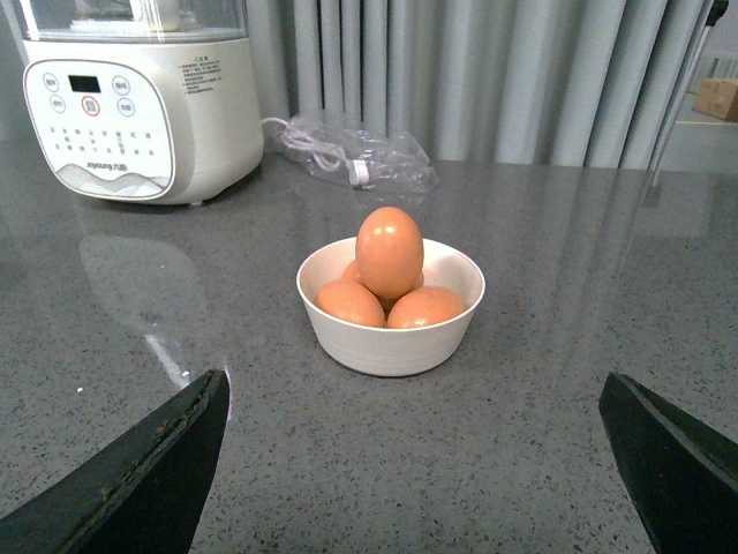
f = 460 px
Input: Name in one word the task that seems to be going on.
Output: Stacking
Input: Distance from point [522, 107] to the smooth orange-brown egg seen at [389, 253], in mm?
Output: 484 millimeters
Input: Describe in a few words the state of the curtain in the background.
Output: Hanging down in folds
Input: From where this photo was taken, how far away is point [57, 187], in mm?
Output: 556 millimeters
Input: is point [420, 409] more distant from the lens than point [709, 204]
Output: nope
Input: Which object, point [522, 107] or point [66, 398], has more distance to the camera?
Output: point [522, 107]
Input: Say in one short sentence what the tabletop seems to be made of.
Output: The tabletop seems to be made of speckled dark grey stone.
